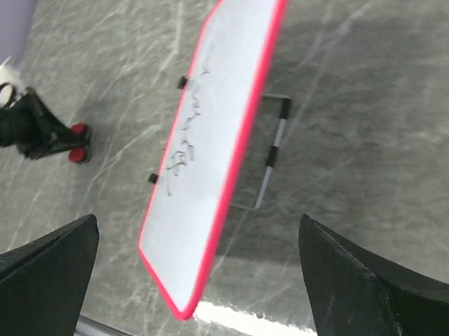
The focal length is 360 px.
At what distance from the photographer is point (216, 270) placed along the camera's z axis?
0.45 meters

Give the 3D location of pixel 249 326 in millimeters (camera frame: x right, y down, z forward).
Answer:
(29, 187, 412)

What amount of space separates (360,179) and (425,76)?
0.422 ft

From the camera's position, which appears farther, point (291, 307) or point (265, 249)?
point (265, 249)

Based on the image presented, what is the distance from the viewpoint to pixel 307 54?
1.520 ft

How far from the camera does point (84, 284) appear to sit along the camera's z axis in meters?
0.13

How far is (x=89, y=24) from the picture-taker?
2.357 feet

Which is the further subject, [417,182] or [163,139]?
[163,139]

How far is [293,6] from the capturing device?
1.611 ft

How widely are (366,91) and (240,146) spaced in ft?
0.78

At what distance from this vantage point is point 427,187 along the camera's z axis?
0.36 metres

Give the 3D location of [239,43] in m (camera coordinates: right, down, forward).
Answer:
(0.013, -0.110, 0.318)

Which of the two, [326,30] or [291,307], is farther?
[326,30]

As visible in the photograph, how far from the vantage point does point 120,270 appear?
526mm

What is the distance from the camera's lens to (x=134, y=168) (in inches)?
22.07

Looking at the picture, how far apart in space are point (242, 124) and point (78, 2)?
0.69m

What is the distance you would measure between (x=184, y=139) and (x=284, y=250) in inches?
6.86
